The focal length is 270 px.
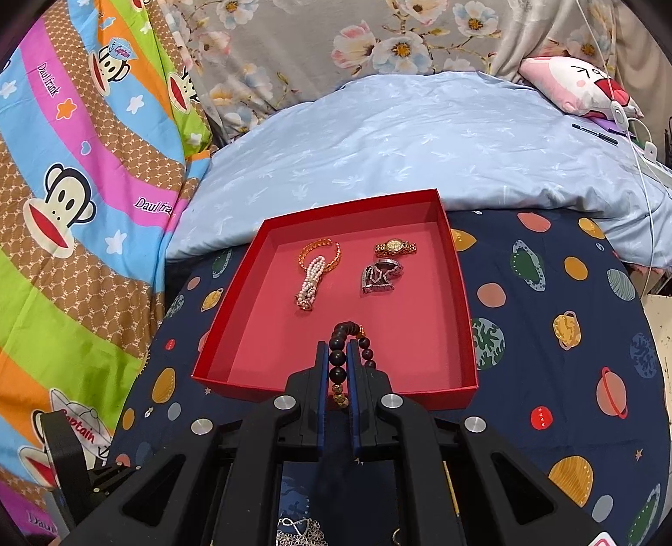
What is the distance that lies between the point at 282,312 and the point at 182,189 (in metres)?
0.526

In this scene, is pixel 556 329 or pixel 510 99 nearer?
pixel 556 329

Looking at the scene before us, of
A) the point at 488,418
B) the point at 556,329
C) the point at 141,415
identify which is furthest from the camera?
the point at 141,415

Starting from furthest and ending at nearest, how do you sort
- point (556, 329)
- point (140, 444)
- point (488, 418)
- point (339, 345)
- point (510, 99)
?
point (510, 99) > point (140, 444) > point (556, 329) > point (488, 418) > point (339, 345)

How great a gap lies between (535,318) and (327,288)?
227mm

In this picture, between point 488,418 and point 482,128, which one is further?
point 482,128

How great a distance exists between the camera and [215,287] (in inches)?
15.35

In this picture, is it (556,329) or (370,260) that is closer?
(556,329)

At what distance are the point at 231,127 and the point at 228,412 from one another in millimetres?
1169

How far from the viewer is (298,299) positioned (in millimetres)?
291

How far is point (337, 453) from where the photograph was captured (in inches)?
7.12

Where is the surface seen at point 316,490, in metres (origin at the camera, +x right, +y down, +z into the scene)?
(-0.016, 0.172, 0.162)

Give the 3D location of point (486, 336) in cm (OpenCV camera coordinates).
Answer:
(13.5, 5.5, 20.8)

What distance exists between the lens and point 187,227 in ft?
1.616

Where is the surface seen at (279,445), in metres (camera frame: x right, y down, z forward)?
(-0.016, 0.048, 0.063)

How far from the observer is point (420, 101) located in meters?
0.650

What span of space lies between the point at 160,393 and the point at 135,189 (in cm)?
52.7

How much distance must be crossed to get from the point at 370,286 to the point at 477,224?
15.9 centimetres

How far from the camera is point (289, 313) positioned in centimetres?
30.1

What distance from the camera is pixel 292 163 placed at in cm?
52.9

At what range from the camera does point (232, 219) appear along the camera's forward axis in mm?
438

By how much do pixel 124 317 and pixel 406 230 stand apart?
504 mm

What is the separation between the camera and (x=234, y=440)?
0.063 meters
